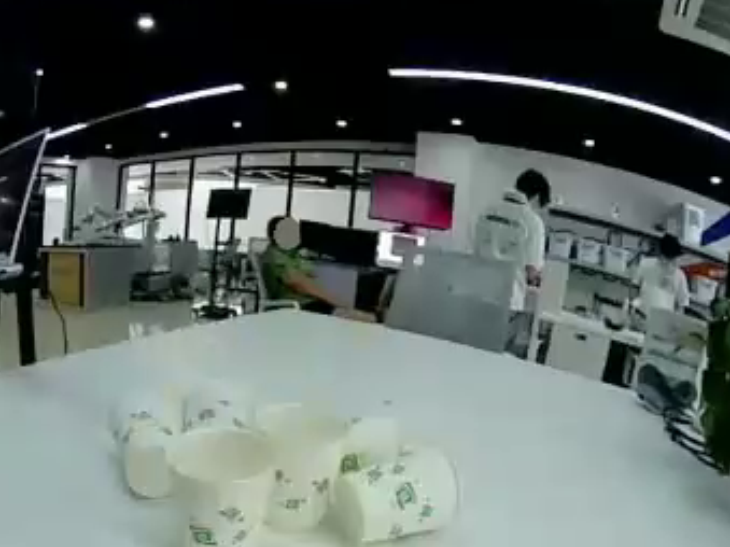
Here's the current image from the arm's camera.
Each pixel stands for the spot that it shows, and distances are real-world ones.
- Measure how far the point at (151, 194) and the point at (457, 272) are from each other.
- 184 inches
- Seen from the camera, which is farther off, the point at (403, 481) or the point at (494, 401)?
- The point at (494, 401)
- Out of the point at (48, 464) and the point at (151, 194), which one is the farther away?
- The point at (151, 194)
- Tell me the distance from the viewpoint to the point at (457, 272).
- 68 inches
- From the point at (494, 401), how far is the point at (151, 449)?
- 23 inches
